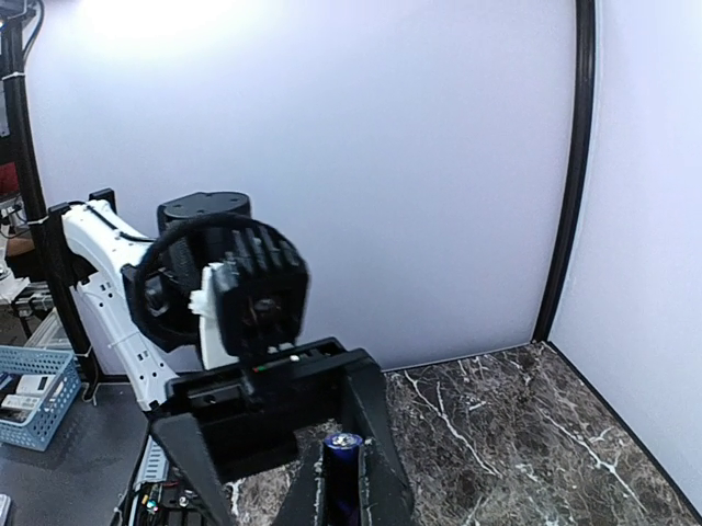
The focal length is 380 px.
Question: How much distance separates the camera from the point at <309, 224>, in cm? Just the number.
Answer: 61.6

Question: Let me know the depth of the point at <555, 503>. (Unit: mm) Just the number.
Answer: 411

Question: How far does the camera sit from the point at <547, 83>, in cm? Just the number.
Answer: 58.2

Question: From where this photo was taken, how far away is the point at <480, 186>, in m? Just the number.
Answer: 0.646

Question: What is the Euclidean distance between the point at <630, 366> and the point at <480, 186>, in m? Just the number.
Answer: 0.451

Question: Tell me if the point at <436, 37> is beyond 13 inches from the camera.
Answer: Yes

